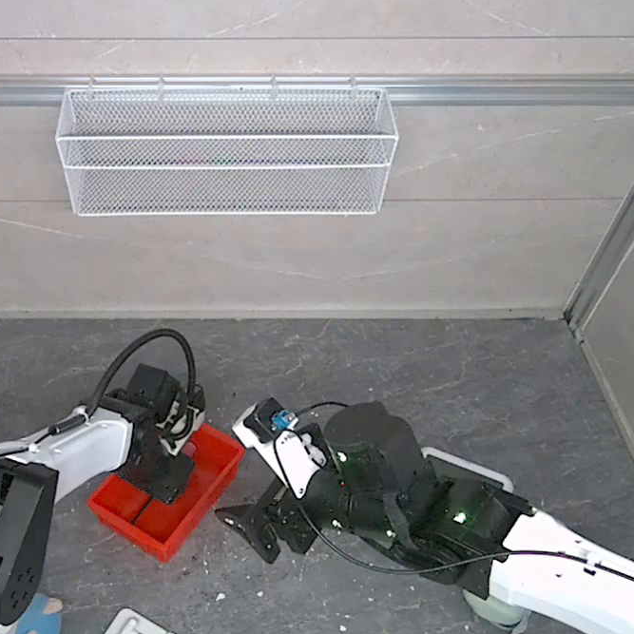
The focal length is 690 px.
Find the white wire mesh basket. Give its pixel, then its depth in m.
(110, 157), 0.907 m
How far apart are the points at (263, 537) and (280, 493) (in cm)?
4.5
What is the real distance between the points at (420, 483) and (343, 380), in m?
0.58
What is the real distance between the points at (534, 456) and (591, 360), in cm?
30.8
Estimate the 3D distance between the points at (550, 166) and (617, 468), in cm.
46.6
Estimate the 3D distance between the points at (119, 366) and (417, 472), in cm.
35.7
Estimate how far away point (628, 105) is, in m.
0.97
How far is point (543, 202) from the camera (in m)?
1.10
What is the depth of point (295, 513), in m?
0.66
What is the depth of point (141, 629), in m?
0.86
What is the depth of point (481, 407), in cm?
111.2
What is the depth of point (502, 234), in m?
1.14
